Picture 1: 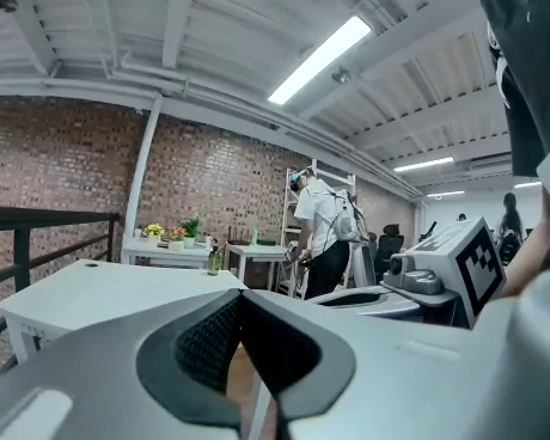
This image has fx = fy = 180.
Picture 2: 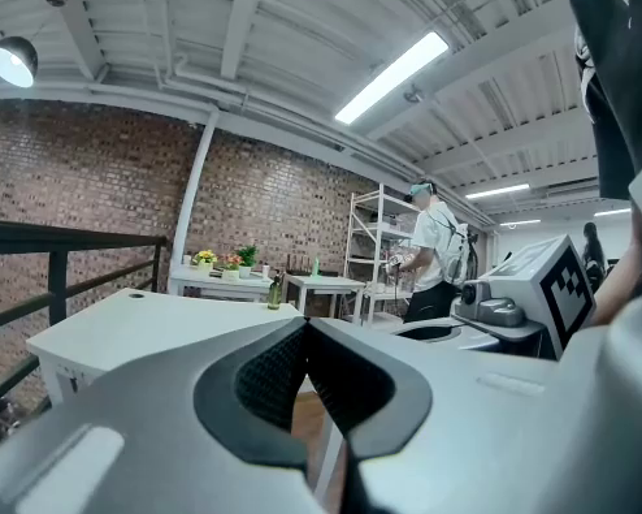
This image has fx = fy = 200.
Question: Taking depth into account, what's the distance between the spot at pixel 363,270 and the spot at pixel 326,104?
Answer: 224 cm

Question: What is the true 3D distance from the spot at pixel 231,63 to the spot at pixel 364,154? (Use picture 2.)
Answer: 191 cm

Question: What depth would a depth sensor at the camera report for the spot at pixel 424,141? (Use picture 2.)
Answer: 244 cm

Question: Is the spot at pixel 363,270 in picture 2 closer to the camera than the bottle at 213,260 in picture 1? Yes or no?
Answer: no

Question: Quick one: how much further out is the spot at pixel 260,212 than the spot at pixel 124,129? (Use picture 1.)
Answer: 103 cm

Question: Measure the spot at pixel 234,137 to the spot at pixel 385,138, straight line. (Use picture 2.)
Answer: 212 cm

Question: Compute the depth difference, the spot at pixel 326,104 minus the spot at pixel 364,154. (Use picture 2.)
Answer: -45 cm

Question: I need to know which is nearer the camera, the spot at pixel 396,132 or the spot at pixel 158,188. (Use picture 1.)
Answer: the spot at pixel 158,188

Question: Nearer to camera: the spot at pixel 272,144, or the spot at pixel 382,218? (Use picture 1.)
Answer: the spot at pixel 272,144

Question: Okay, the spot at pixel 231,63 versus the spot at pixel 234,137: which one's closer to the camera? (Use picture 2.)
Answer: the spot at pixel 231,63

